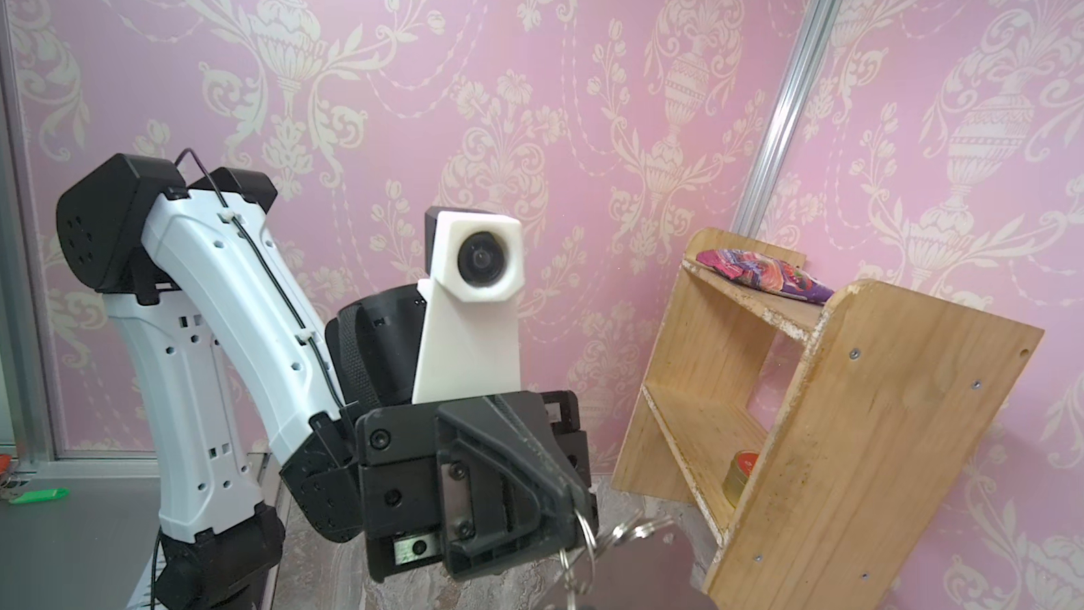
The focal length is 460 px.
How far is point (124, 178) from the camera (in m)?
0.286
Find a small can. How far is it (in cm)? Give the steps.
Position in the image: (728, 483)
Edges: (728, 499), (748, 450)
Span in pixels = sqrt((748 - 728)^2 + (499 - 450)^2) = 53 px
True span: about 6.2 cm
Distance = focal length * true span / span in pixels = 460 * 6.2 / 53 = 53.8 cm
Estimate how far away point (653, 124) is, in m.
0.759
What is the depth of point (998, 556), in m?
0.529
